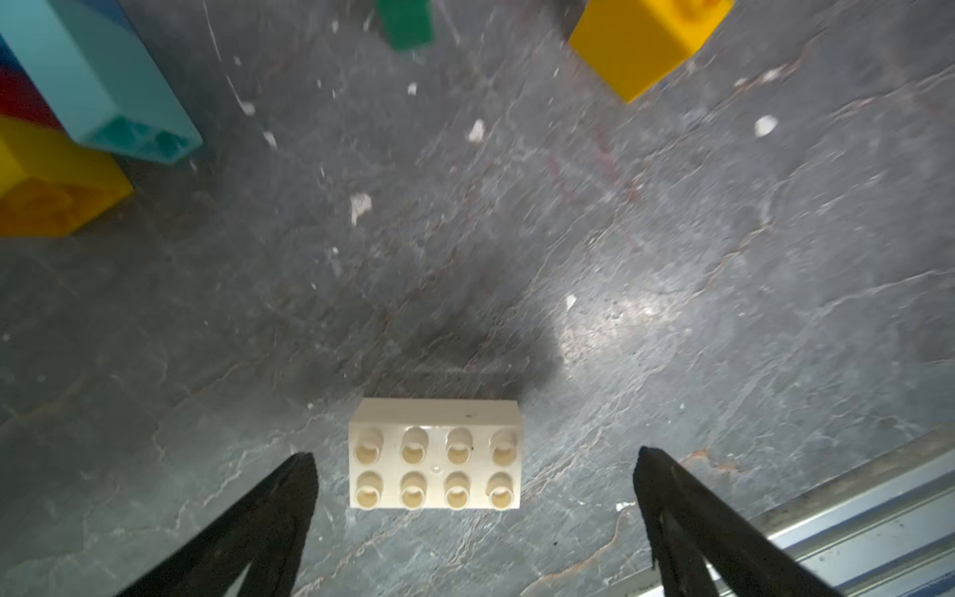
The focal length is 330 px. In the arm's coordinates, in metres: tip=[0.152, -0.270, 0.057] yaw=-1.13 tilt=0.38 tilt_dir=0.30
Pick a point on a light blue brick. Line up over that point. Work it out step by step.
Light blue brick: pixel (87, 63)
Going straight down, the gripper lands at: (473, 436)
Error right in the image: about -0.105 m
Error up in the image: about 0.107 m
Image right, in the arm's axes = (cos(yaw), sin(yaw)) = (cos(-1.13), sin(-1.13)) = (0.427, -0.904)
Image up, in the arm's axes = (-sin(yaw), cos(yaw)) = (0.904, 0.427)
Move = error right * image right + error up * image up = -0.105 * (0.427, -0.904) + 0.107 * (0.904, 0.427) = (0.052, 0.141) m
Target = tip + move = (0.152, -0.270) + (0.052, 0.141) = (0.204, -0.129) m
Distance to move = sqrt(0.052^2 + 0.141^2) = 0.150 m
Already lined up (within 0.02 m)? 0.150 >= 0.02, so no
